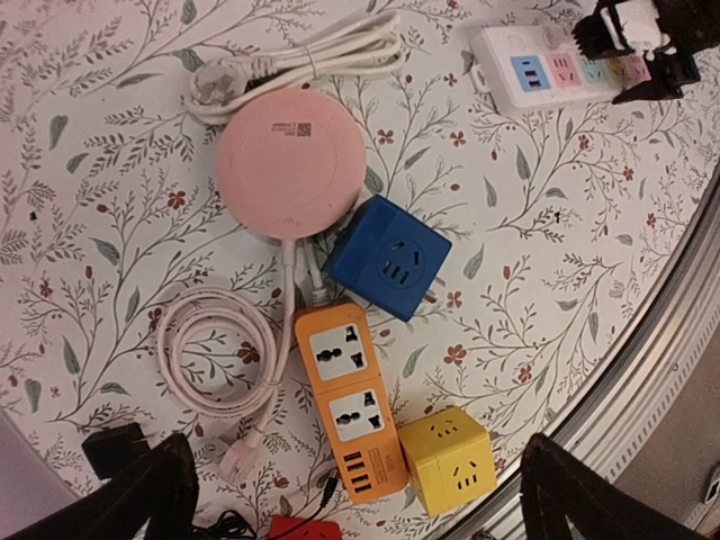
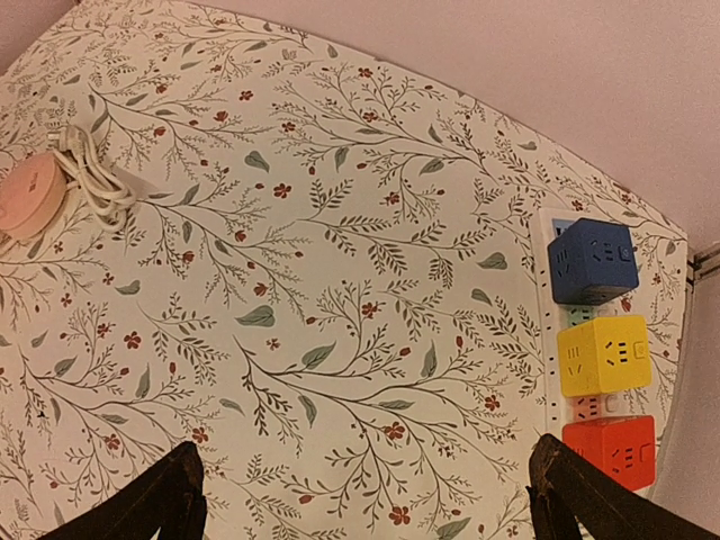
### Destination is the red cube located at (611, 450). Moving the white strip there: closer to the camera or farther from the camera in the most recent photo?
closer

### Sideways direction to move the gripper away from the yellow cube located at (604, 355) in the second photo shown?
left

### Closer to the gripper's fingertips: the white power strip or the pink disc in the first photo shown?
pink disc

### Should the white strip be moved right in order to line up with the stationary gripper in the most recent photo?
No.

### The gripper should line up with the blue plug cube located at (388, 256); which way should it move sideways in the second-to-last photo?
right

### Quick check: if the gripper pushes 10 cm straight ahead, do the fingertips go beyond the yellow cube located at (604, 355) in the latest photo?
No.

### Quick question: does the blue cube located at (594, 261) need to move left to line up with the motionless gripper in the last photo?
Yes.

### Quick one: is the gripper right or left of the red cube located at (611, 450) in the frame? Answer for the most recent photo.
left

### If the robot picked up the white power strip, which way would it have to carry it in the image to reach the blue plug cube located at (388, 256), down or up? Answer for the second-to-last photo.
down

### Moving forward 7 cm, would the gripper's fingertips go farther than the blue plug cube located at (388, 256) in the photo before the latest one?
No.

